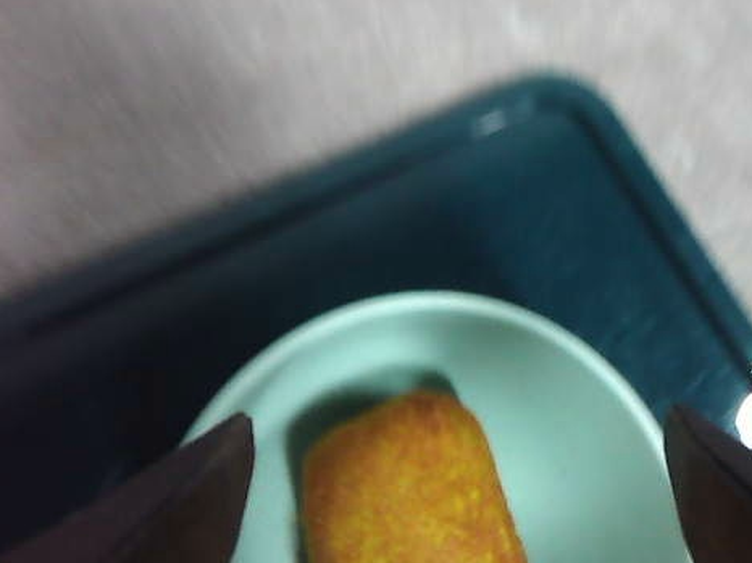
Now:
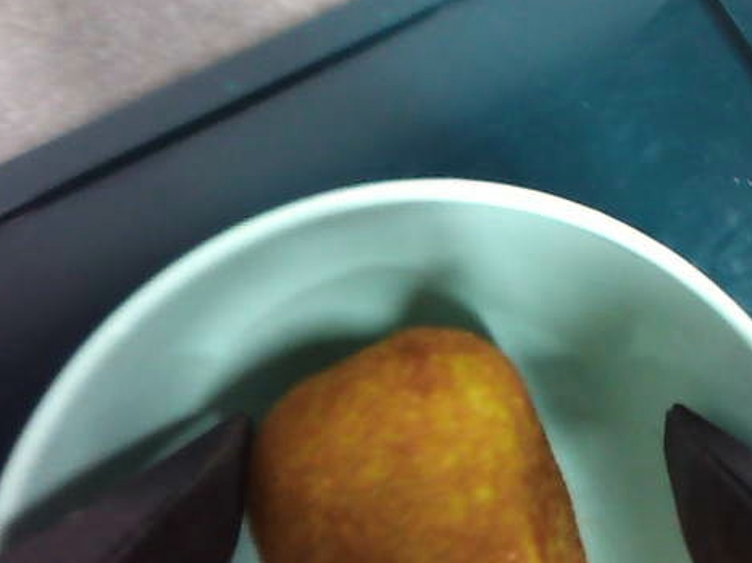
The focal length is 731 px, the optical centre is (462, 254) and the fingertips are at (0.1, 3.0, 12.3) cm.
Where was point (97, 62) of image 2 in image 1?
[157, 187]
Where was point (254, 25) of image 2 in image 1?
[278, 164]
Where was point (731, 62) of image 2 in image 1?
[625, 208]
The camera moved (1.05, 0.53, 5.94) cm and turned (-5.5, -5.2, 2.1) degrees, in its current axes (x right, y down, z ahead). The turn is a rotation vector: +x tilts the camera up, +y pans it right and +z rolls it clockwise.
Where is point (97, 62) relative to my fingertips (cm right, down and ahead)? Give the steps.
Same point in image 1: (157, 187)
Lens distortion: small
With the camera's turn undone = (157, 187) rotated by (5.5, 5.2, -2.1) degrees = (226, 129)
Shift in x = 226 - 97 = 129 px
Pixels from centre = 226 - 462 = -236 px
Depth = (focal length * move right - pixels from centre * move ahead) / shift = (731 * 1.05 - (-236) * 5.94) / 129 = (767.55 - (-1401.84)) / 129 = 2169.39 / 129 = 16.8 cm
Right of the camera = (x - centre x) * depth / focal length = (97 - 462) * 16.8 / 731 = -8.4 cm
Down from the camera = (y - centre y) * depth / focal length = (62 - 254) * 16.8 / 731 = -4.4 cm
From the fingertips = (right, down, depth) - fingertips = (-8.4, -4.4, 16.8) - (0.1, 3.0, 12.3) = (-8.5, -7.4, 4.5) cm
Would closing now pinch that exact spot? no
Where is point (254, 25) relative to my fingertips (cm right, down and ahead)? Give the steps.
Same point in image 1: (278, 164)
Lens distortion: small
With the camera's turn undone = (278, 164) rotated by (5.5, 5.2, -2.1) degrees = (340, 100)
Shift in x = 340 - 254 = 86 px
Pixels from centre = 340 - 462 = -122 px
Depth = (focal length * move right - pixels from centre * move ahead) / shift = (731 * 1.05 - (-122) * 5.94) / 86 = (767.55 - (-724.68)) / 86 = 1492.23 / 86 = 17.4 cm
Right of the camera = (x - centre x) * depth / focal length = (254 - 462) * 17.4 / 731 = -5.0 cm
Down from the camera = (y - centre y) * depth / focal length = (25 - 254) * 17.4 / 731 = -5.5 cm
From the fingertips = (right, down, depth) - fingertips = (-5.0, -5.5, 17.4) - (0.1, 3.0, 12.3) = (-5.1, -8.5, 5.1) cm
Would closing now pinch that exact spot? no
